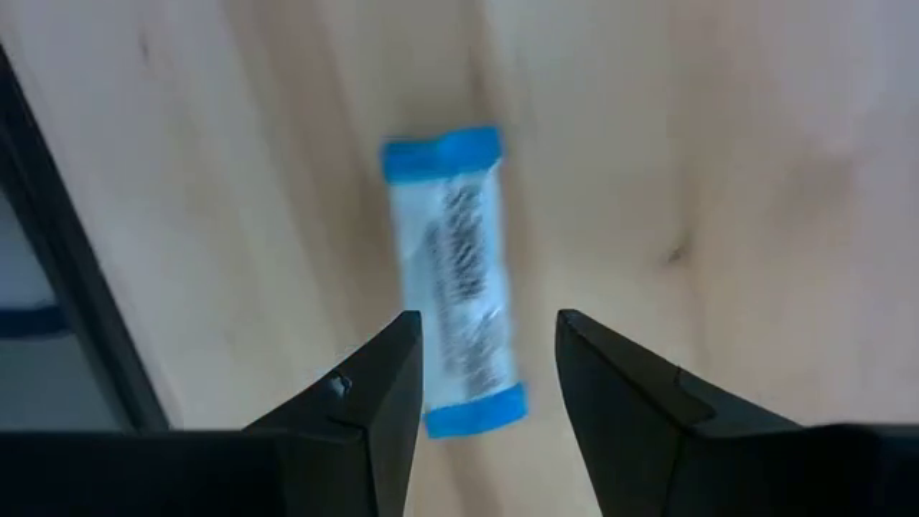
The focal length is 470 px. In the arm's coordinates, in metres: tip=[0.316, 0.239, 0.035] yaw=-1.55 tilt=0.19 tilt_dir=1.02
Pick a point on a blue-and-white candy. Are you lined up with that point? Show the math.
Blue-and-white candy: at (453, 323)
Spot straight below the gripper: (510, 297)
Error right in the picture: about -0.016 m
Error up in the picture: about -0.008 m
Picture right, in the arm's axes = (cos(yaw), sin(yaw)) = (cos(-1.55), sin(-1.55)) = (0.021, -1.000)
Picture up, in the arm's axes = (-sin(yaw), cos(yaw)) = (1.000, 0.021)
Move = error right * picture right + error up * picture up = -0.016 * (0.021, -1.000) + (-0.008) * (1.000, 0.021) = (-0.008, 0.016) m
Goal = tip + move = (0.316, 0.239) + (-0.008, 0.016) = (0.308, 0.255) m
Length of the move = sqrt((-0.008)^2 + 0.016^2) = 0.018 m
Lined up (within 0.02 m)? 0.018 < 0.02, so yes
